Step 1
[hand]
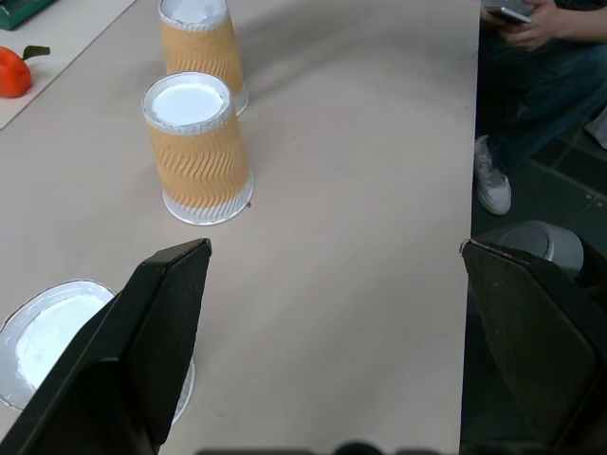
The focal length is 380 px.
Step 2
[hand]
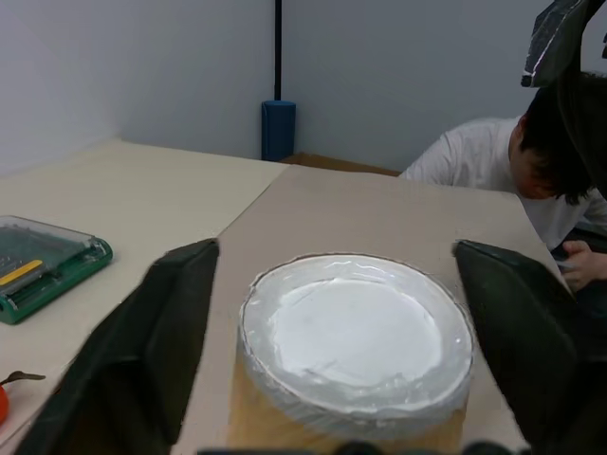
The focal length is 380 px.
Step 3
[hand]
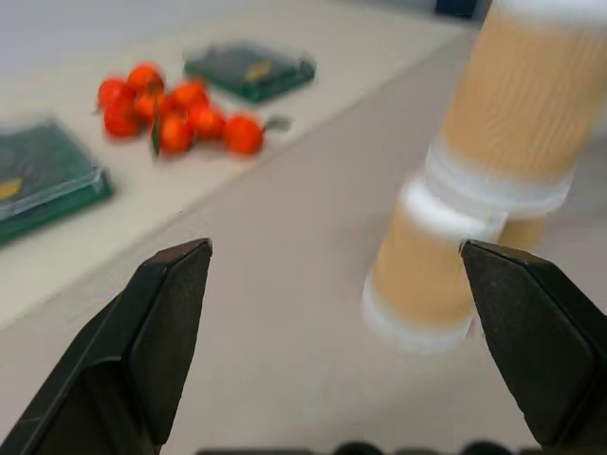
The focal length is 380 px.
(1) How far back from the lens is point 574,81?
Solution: 0.141 m.
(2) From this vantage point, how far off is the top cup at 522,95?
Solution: 0.149 m.
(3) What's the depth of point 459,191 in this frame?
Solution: 0.182 m.
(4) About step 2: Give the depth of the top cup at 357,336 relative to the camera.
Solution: 0.077 m.
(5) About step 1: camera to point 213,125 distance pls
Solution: 0.223 m.
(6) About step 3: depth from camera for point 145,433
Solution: 0.065 m.
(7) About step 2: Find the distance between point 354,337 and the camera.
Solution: 0.077 m.
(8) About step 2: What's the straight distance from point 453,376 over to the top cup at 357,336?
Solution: 0.019 m.
